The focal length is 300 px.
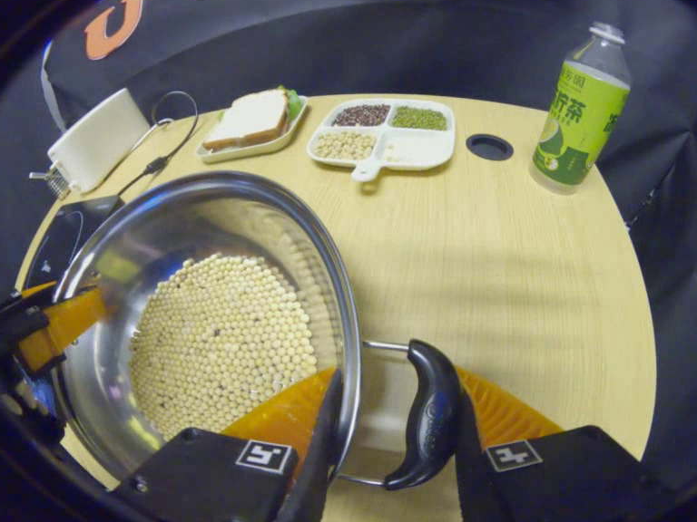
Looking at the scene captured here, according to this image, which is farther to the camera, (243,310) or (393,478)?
(243,310)

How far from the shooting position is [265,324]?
0.662 feet

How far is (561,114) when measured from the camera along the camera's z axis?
0.166 m

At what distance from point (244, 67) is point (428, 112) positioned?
0.446 metres

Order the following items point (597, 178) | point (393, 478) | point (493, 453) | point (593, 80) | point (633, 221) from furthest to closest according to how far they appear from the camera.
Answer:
point (633, 221) → point (597, 178) → point (593, 80) → point (393, 478) → point (493, 453)

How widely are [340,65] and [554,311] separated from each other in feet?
1.915

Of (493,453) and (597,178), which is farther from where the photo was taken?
(597,178)

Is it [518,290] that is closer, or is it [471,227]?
[518,290]

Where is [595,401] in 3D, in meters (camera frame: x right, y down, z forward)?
(0.163, 0.111, 0.122)

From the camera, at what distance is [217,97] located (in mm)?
545

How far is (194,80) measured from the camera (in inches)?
19.54

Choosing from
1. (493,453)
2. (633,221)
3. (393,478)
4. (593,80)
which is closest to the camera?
(493,453)

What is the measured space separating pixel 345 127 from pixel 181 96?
552 mm

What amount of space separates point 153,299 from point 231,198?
0.469 ft

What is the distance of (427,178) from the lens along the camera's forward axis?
0.266 metres

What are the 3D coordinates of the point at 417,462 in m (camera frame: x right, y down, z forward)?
(0.022, 0.084, 0.081)

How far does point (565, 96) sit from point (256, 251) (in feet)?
0.956

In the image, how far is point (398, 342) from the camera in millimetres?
183

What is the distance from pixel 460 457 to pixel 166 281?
272 mm

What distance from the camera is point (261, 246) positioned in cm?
21.6

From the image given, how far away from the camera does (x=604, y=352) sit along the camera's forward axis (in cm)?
13.9

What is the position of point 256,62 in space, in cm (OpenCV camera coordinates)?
(-21.3, -47.0, 45.7)

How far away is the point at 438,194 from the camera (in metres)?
0.251
